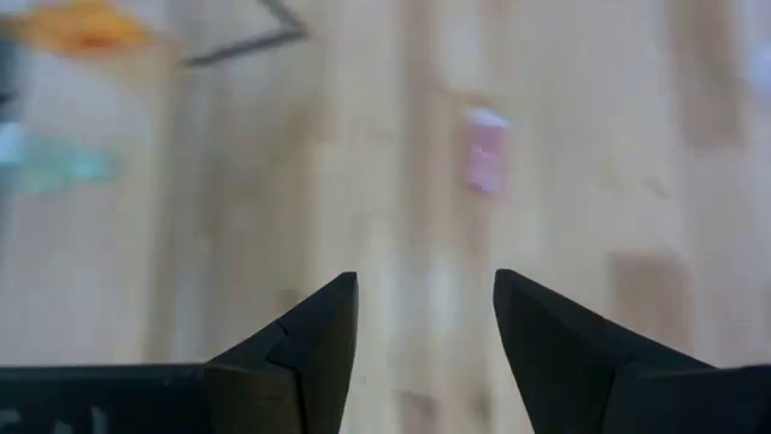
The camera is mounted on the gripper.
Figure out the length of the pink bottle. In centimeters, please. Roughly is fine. about 7 centimetres
